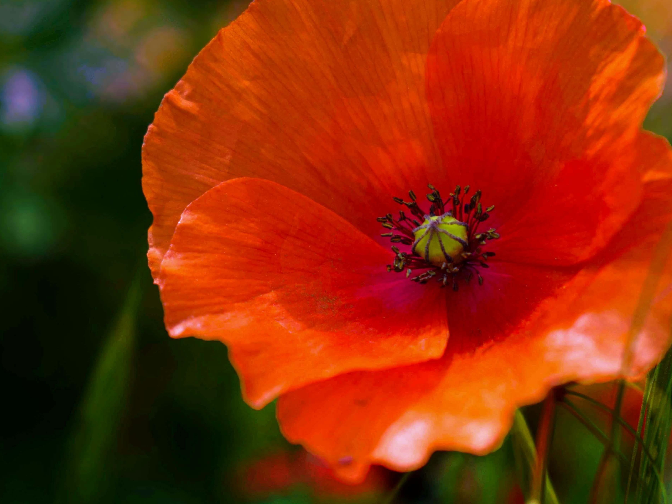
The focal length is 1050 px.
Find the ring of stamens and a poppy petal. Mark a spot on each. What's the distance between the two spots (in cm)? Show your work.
Ring of stamens: at (446, 234), depth ≈ 14.9 cm
Poppy petal: at (530, 335), depth ≈ 12.7 cm
Gap across the image ≈ 1.5 cm
Depth gap = 14.9 - 12.7 = 2.2 cm
Distance = √(gap across the image² + depth gap²) = √(1.5² + 2.2²) = 2.7 cm
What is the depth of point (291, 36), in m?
0.141
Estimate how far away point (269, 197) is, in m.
0.140
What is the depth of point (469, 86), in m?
0.144
